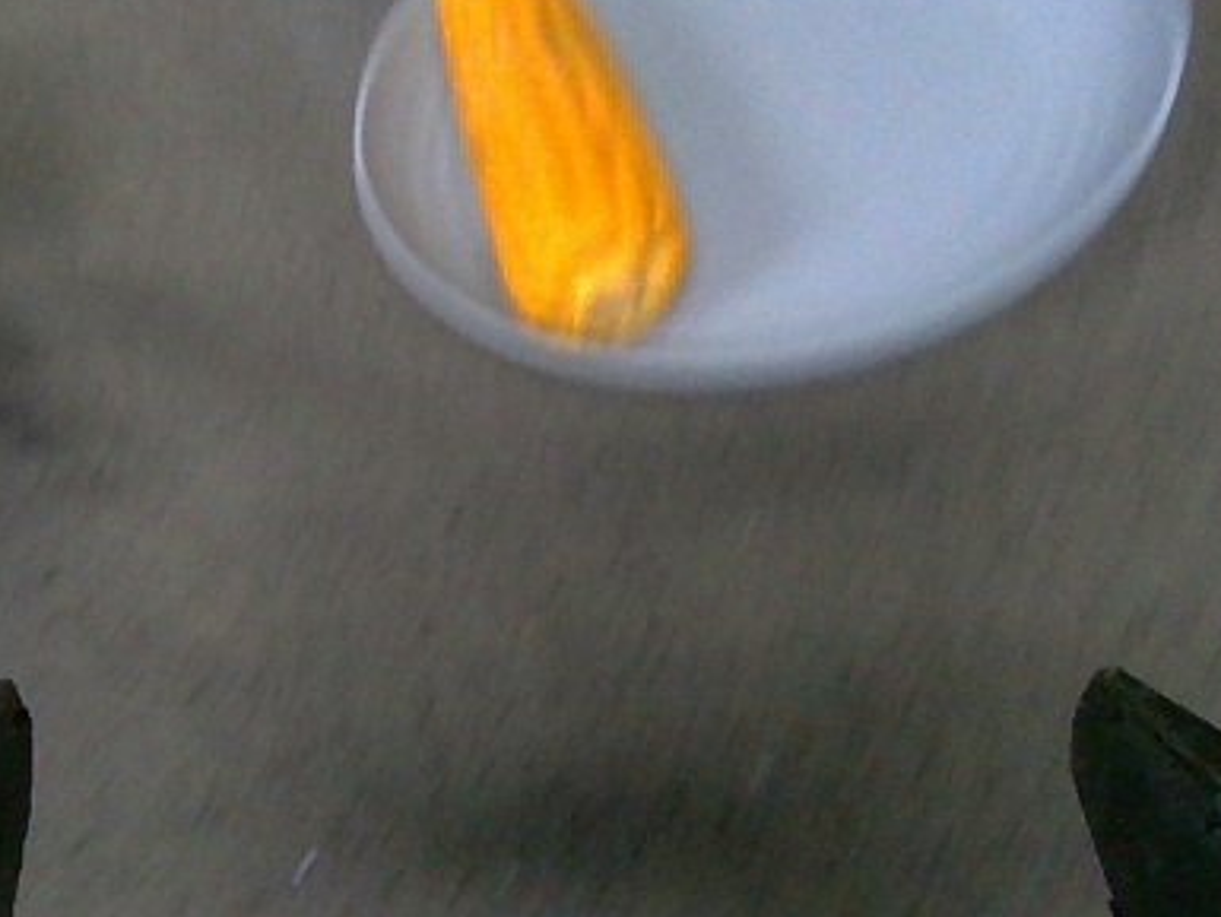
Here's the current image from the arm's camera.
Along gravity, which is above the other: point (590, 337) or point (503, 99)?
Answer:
It's point (503, 99).
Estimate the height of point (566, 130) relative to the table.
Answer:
It's 4.6 cm up.
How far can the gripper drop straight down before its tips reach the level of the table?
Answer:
The tips are 17.1 cm up.
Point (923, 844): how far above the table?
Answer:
It's 0.0 cm up.
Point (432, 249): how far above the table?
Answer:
It's 1.9 cm up.
